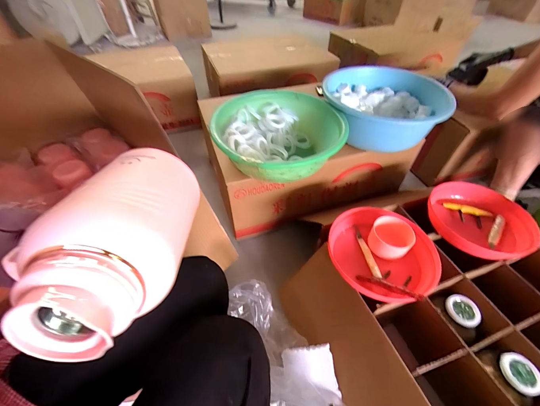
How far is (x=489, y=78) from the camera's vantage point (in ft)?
3.502

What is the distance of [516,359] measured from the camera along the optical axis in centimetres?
45.2

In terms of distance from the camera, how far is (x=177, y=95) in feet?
3.742

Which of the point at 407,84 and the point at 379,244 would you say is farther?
the point at 407,84

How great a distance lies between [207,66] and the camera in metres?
1.488

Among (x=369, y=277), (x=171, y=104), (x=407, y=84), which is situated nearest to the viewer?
(x=369, y=277)

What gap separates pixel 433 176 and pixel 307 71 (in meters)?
0.817

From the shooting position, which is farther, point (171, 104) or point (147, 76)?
point (147, 76)

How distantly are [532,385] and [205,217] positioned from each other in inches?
29.56

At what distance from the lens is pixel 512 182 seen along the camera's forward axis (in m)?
0.824

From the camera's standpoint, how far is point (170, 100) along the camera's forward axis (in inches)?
46.25

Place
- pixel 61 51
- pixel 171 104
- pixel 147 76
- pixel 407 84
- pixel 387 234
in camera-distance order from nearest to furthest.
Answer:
pixel 387 234 → pixel 61 51 → pixel 407 84 → pixel 171 104 → pixel 147 76

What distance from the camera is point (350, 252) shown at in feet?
1.990

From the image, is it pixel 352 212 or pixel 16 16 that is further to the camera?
pixel 16 16

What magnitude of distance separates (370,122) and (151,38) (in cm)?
235.3

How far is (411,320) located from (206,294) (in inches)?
22.92

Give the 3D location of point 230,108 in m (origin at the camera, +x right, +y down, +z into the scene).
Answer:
(-0.118, -0.285, 0.748)

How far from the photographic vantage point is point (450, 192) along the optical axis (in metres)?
0.710

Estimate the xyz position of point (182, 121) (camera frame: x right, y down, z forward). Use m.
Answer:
(-0.445, -0.415, 1.258)

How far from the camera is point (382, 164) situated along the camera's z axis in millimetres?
843

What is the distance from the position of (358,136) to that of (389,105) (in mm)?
276

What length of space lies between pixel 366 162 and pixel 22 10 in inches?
104.83

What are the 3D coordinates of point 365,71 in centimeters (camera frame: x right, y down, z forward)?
(33.1, -45.2, 85.3)
